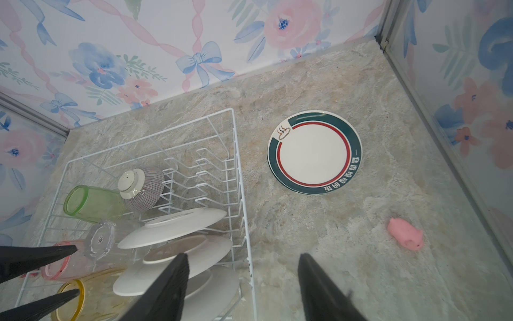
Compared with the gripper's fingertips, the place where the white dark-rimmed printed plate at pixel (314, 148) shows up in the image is higher.
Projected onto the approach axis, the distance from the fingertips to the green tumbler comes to 252mm.
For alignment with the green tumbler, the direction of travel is left.
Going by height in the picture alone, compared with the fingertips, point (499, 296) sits lower.
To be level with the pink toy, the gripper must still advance 128mm.
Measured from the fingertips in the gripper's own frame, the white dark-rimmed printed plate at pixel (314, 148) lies 159mm right, 67mm down and 295mm forward.
